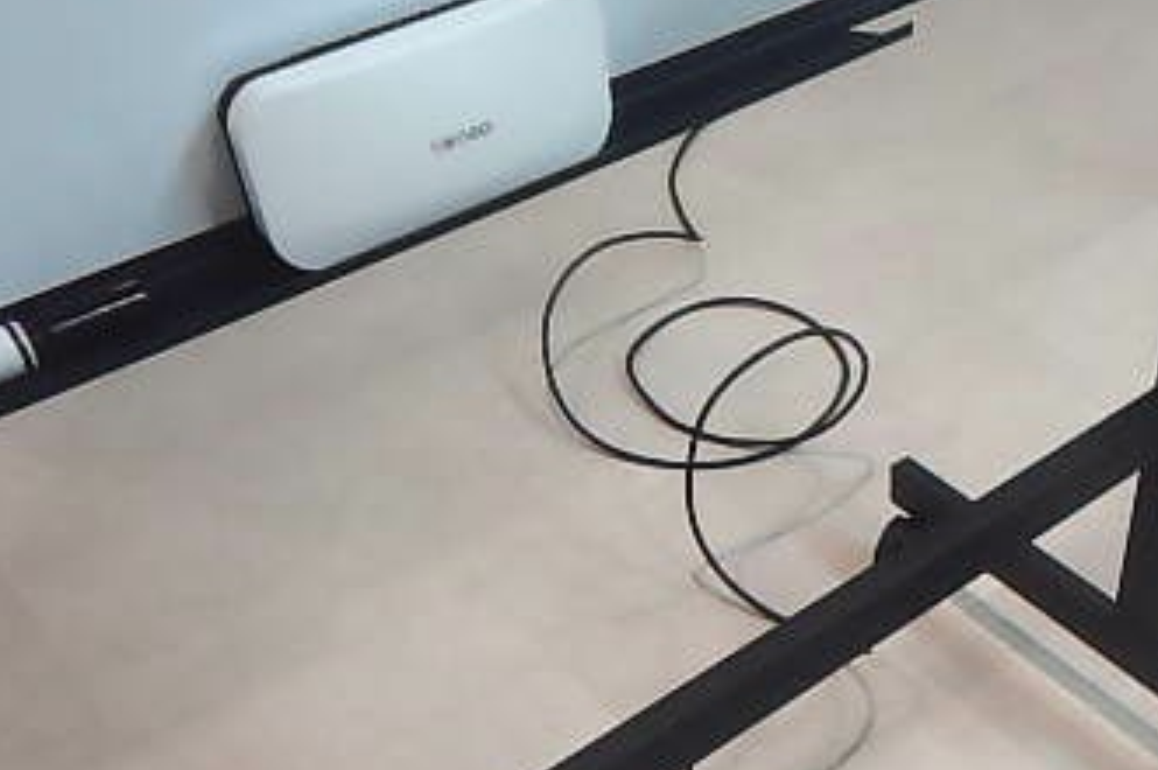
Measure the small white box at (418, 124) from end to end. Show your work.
Physical span ≈ 13.0 cm
Opposite edges: (243, 184), (607, 60)
Span in pixels = sqrt((607 - 243)^2 + (184 - 60)^2) = 385 px
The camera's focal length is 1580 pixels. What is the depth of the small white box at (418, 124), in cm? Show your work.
Depth = focal length * physical span / span in pixels = 1580 * 13.0 / 385 = 53.4 cm
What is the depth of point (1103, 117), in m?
1.93
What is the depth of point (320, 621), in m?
1.35
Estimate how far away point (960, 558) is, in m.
0.91
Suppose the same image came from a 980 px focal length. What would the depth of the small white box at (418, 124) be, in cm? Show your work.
Depth = focal length * physical span / span in pixels = 980 * 13.0 / 385 = 33.1 cm
